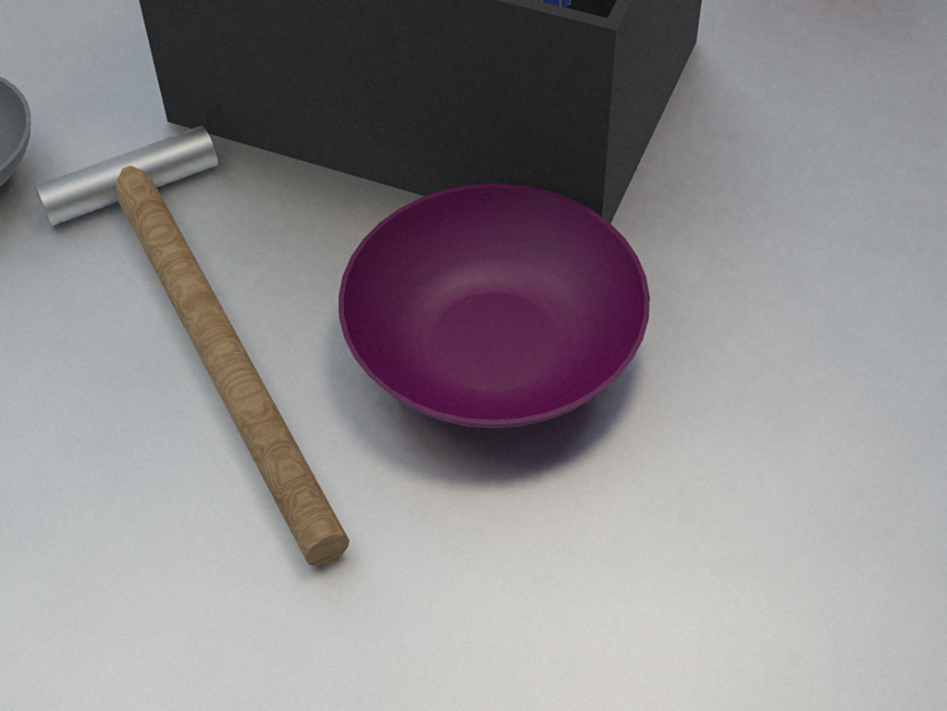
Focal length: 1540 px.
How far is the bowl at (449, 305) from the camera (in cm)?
85.7
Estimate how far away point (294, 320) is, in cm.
90.8
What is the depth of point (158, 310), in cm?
91.5
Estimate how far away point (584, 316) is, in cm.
89.6
